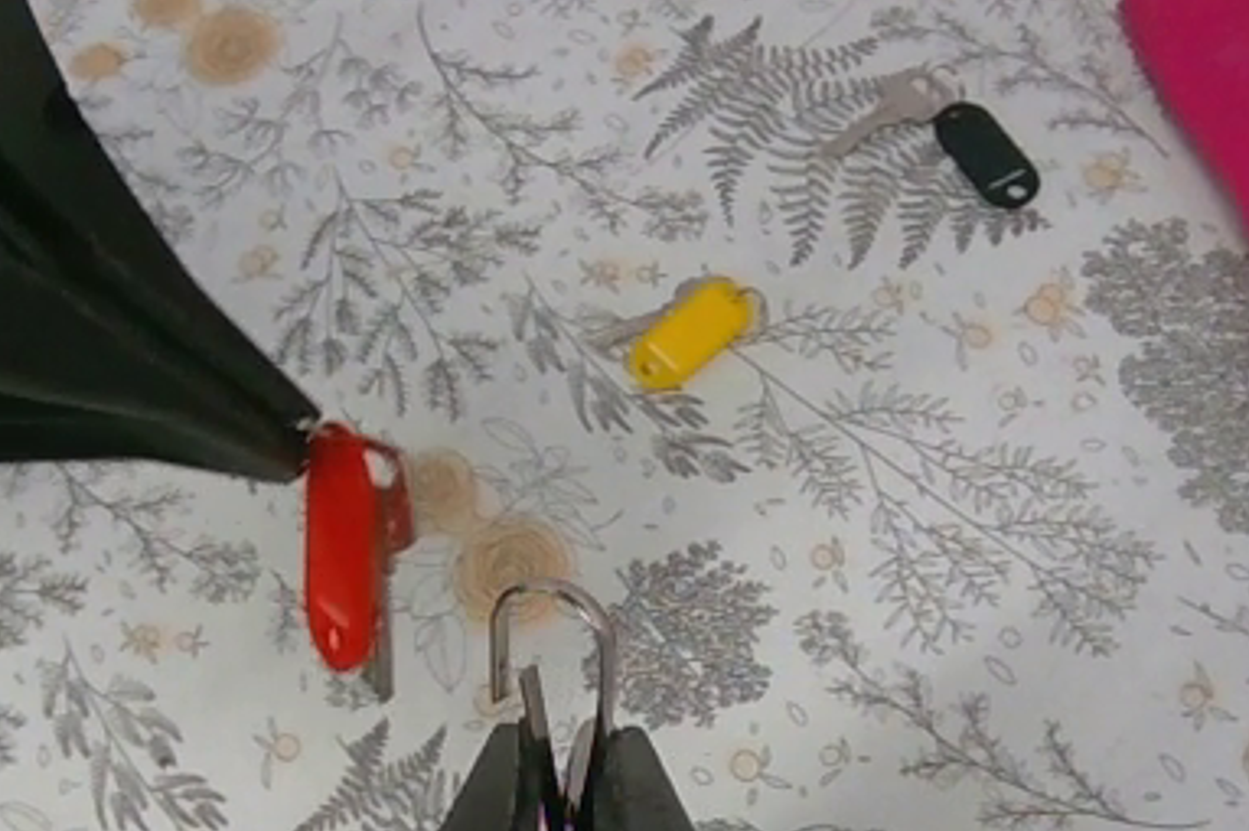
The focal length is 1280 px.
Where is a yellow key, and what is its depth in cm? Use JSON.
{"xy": [712, 314], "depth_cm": 43.6}
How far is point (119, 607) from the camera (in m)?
0.426
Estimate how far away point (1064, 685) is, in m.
0.385
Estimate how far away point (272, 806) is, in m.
0.397
